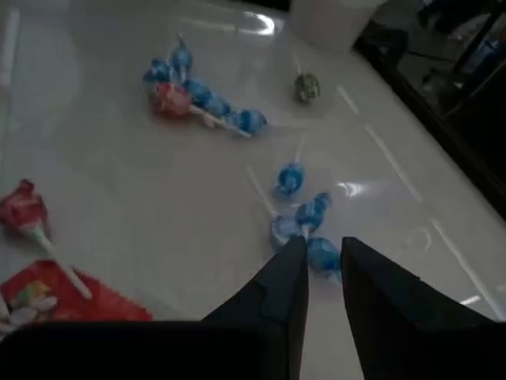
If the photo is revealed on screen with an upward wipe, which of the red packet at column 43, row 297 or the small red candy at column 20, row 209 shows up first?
the red packet
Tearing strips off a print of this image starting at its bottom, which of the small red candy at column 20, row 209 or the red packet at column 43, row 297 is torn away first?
the red packet
